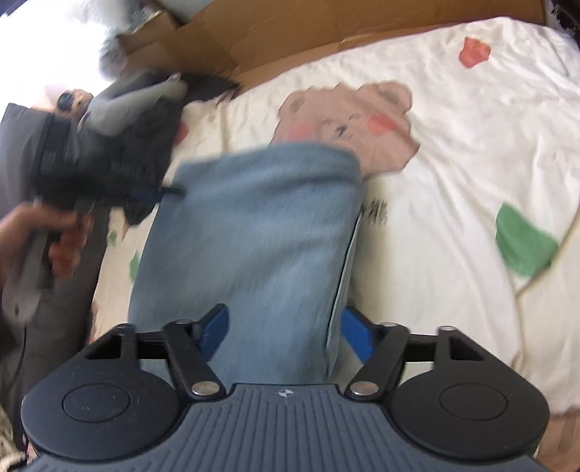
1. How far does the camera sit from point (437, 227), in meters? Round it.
0.20 meters
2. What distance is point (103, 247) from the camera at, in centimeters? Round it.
55 centimeters
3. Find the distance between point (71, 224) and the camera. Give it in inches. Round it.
8 inches
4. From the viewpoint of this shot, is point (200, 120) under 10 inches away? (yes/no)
No
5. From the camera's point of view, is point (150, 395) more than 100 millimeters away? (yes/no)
No
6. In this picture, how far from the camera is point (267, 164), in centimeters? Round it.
25 centimeters
